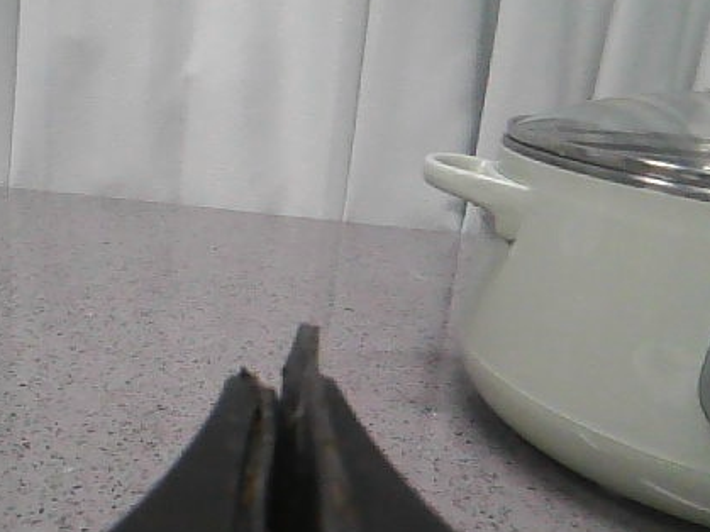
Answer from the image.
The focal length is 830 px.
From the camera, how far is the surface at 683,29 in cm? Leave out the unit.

78.2

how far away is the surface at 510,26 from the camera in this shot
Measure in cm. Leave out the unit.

74.5

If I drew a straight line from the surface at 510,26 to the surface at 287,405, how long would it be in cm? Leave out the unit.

68.0

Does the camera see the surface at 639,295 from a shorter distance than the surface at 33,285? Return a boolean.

True

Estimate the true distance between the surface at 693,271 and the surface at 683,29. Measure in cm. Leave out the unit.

55.6

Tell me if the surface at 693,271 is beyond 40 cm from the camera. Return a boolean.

False

